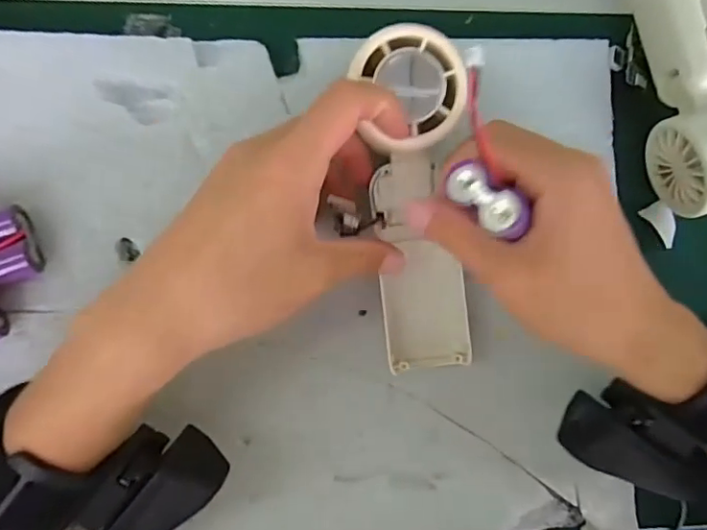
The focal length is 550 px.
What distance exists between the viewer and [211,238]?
0.713 feet

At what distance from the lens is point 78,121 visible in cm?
30.1

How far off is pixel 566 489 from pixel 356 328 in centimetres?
14.4

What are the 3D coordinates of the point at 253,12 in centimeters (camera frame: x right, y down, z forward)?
(-5.6, -14.5, 32.1)

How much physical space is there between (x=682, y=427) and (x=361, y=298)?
16.6 centimetres

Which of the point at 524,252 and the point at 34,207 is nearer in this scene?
the point at 524,252

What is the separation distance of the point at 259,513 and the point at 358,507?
0.164 ft

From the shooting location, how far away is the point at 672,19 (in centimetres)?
27.2

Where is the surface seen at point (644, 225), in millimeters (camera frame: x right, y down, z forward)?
(167, -23, 302)

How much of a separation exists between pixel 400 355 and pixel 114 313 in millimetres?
140

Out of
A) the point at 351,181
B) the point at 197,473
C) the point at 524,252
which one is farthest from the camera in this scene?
the point at 351,181

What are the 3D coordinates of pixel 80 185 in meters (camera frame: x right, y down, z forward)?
(-0.141, -0.041, 0.300)

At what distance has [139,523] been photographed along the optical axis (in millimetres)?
245

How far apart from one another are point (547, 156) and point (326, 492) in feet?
0.65

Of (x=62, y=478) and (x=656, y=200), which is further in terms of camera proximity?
(x=656, y=200)

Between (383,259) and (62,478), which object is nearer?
(62,478)

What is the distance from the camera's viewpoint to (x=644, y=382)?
223 mm

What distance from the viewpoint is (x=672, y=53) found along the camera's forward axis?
0.910 ft

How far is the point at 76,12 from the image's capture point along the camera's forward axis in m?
0.32

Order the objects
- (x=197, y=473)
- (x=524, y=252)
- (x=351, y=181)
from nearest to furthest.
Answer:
1. (x=524, y=252)
2. (x=197, y=473)
3. (x=351, y=181)

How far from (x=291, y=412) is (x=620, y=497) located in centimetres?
18.7

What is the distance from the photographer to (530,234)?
21.7 centimetres

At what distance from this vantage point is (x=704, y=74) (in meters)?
0.27
